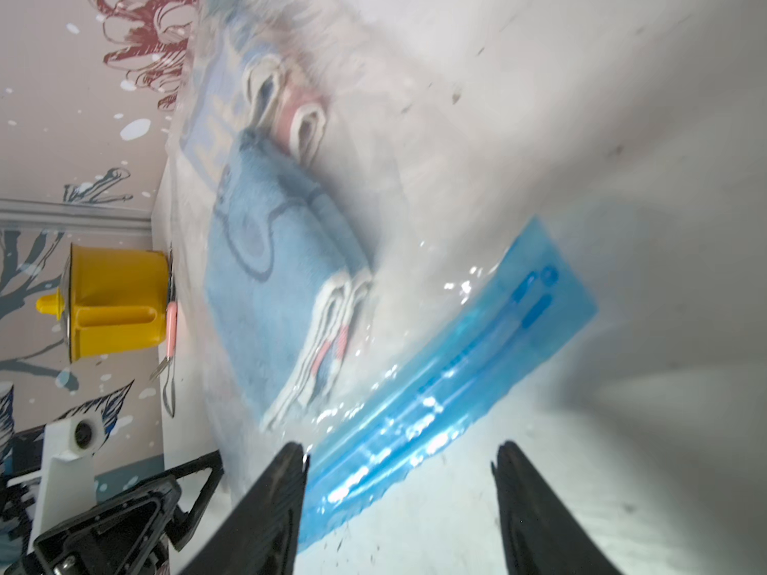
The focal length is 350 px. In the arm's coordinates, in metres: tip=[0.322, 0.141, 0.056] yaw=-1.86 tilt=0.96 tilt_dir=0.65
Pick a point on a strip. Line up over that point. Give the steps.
Strip: pixel (470, 343)
Going straight down, the gripper lands at: (497, 418)
Error right in the image ≈ -0.010 m
Error up in the image ≈ 0.023 m
Image right, in the arm's axes = (cos(yaw), sin(yaw)) = (cos(-1.86), sin(-1.86)) = (-0.285, -0.958)
Image up, in the arm's axes = (-sin(yaw), cos(yaw)) = (0.958, -0.285)
Move = error right × image right + error up × image up = -0.010 × (-0.285, -0.958) + 0.023 × (0.958, -0.285) = (0.025, 0.003) m
New position = tip + move = (0.322, 0.141) + (0.025, 0.003) = (0.347, 0.144) m
Length of the move = √(0.025² + 0.003²) = 0.025 m
Lined up before the move (within 0.02 m)? 0.025 ≥ 0.02, so no
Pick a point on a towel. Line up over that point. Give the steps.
Towel: pixel (272, 290)
Going straight down, the gripper lands at: (497, 418)
Error right in the image ≈ -0.121 m
Error up in the image ≈ 0.039 m
Image right, in the arm's axes = (cos(yaw), sin(yaw)) = (cos(-1.86), sin(-1.86)) = (-0.285, -0.958)
Image up, in the arm's axes = (-sin(yaw), cos(yaw)) = (0.958, -0.285)
Move = error right × image right + error up × image up = -0.121 × (-0.285, -0.958) + 0.039 × (0.958, -0.285) = (0.072, 0.105) m
New position = tip + move = (0.322, 0.141) + (0.072, 0.105) = (0.394, 0.246) m
Length of the move = √(0.072² + 0.105²) = 0.127 m
Lined up before the move (within 0.02 m)? 0.127 ≥ 0.02, so no
